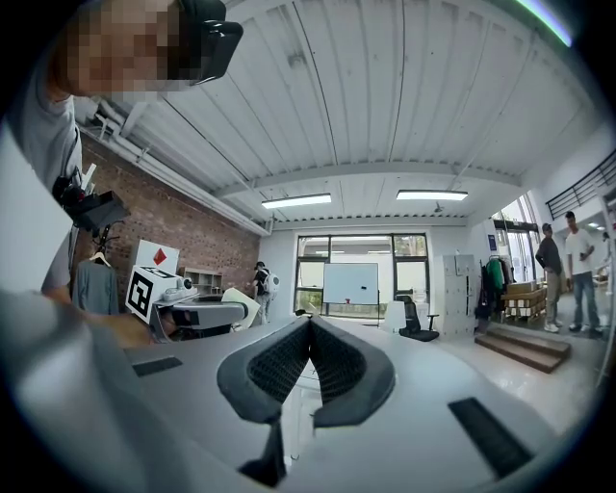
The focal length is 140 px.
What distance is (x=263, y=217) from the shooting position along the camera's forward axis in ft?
12.627

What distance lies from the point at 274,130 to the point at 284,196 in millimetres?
1486

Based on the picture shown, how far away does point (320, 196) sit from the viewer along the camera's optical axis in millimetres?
2138

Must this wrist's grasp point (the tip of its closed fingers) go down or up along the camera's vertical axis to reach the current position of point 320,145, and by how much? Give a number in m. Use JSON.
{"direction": "up", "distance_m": 1.329}

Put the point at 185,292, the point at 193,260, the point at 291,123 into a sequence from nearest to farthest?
1. the point at 185,292
2. the point at 291,123
3. the point at 193,260

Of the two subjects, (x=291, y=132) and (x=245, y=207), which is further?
(x=245, y=207)

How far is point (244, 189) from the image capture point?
2.274 meters

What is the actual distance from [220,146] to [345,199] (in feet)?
7.753

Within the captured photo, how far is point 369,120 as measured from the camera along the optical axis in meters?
1.198

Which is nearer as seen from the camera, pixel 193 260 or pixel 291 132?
pixel 291 132

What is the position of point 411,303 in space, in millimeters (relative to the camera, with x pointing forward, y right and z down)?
(2421, 2005, 1150)

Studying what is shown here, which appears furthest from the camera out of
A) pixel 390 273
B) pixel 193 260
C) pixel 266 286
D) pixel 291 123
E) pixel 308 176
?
pixel 390 273

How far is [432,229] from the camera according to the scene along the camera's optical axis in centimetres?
312.9

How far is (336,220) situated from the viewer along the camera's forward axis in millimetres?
3719

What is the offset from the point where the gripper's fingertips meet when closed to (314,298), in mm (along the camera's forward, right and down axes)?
(3713, 105, 1372)

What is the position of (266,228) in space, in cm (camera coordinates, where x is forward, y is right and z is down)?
(407.7, -129.7, -50.6)

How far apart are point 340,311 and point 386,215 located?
273.4 centimetres

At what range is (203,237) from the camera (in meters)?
2.419

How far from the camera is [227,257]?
302.0 cm

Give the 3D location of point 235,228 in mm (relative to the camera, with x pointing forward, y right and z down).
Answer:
(3277, -1840, -425)

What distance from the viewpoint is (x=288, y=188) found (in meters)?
2.564

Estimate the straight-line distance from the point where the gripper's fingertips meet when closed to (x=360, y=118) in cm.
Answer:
185.7

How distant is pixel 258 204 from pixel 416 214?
12.667ft

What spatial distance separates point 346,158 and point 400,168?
0.757m

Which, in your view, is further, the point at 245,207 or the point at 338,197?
the point at 245,207

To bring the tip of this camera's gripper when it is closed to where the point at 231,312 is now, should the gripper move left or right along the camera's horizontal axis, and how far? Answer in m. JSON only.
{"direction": "left", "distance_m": 0.096}

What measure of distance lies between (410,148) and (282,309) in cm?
421.6
